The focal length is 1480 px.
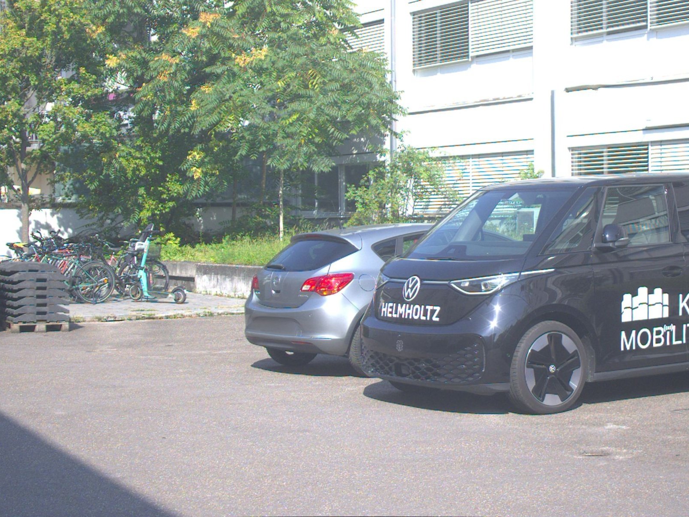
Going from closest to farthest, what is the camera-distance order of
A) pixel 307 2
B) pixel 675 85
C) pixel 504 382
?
pixel 504 382 → pixel 675 85 → pixel 307 2

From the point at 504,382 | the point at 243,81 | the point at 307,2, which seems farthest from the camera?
the point at 307,2

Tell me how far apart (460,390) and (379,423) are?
2.30 feet

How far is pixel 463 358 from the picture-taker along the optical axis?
11660 millimetres

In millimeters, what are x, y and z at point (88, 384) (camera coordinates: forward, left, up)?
(13838, 2394, -1176)

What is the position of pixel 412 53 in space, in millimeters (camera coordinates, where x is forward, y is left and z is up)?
(31523, -1457, 4354)

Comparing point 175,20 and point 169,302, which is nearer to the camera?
point 169,302

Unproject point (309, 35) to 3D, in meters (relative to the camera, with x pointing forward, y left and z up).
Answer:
(29.20, 0.69, 4.38)

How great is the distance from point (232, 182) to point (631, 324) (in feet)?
60.0

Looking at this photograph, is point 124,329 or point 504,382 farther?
point 124,329

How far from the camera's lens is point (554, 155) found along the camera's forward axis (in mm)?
27423

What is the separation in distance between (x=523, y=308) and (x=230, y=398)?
114 inches

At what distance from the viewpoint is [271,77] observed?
2842 cm

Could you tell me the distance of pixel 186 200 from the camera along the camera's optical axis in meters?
30.6

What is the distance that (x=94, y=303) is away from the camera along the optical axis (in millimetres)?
25230

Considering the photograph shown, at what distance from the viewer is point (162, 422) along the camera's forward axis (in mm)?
11286

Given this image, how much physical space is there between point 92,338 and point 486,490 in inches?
470

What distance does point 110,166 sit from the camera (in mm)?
30075

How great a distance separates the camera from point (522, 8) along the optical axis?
92.5ft

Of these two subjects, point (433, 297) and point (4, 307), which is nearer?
point (433, 297)

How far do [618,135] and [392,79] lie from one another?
4.86 m

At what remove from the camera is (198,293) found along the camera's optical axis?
986 inches

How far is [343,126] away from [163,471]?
18.8 meters
